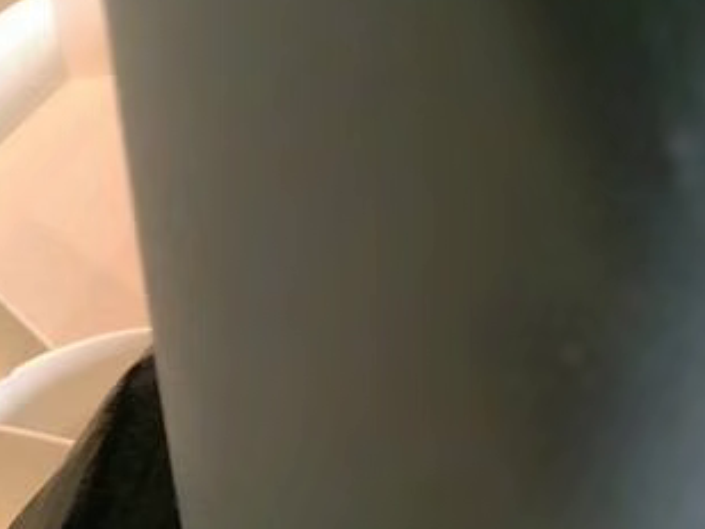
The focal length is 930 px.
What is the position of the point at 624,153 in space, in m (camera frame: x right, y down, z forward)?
(0.013, -0.005, 0.045)

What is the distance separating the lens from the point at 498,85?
0.045 meters

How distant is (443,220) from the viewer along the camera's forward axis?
0.048 metres

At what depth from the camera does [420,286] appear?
5.0cm

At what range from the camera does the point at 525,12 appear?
0.140 feet

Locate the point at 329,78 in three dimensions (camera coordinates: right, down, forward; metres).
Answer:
(-0.001, -0.010, 0.048)

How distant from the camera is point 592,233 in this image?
47mm

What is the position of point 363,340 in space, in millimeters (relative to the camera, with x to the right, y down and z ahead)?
(1, 4, 53)

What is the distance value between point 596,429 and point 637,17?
2.3 centimetres

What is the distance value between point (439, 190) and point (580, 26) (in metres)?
0.011

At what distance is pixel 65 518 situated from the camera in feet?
0.205

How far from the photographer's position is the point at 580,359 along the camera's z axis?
50 mm

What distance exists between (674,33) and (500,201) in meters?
0.012

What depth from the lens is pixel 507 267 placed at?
0.048 metres

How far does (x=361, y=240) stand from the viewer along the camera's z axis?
50 mm
